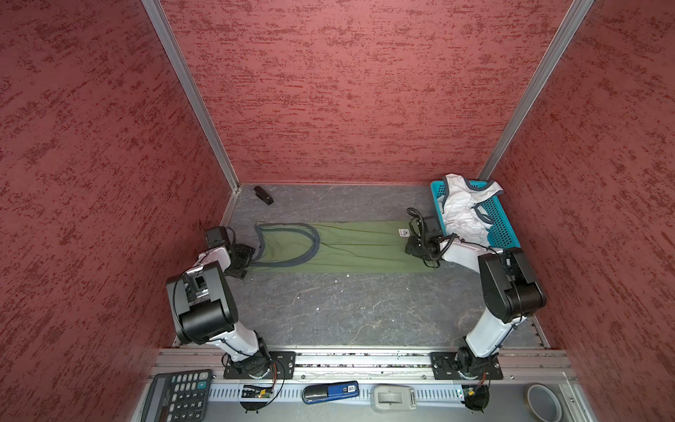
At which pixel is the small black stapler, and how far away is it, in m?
(259, 191), 1.171 m
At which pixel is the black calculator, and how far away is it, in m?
(172, 394), 0.686 m
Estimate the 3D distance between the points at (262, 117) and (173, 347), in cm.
86.2
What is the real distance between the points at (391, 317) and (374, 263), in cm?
20.0
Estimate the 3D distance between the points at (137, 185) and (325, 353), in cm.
72.0
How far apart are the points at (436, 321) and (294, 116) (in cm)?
90.0
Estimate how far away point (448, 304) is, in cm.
88.5
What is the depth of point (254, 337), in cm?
65.3
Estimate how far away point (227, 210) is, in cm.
119.6
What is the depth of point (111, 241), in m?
0.61
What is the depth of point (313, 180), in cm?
126.8
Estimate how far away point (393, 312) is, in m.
0.86
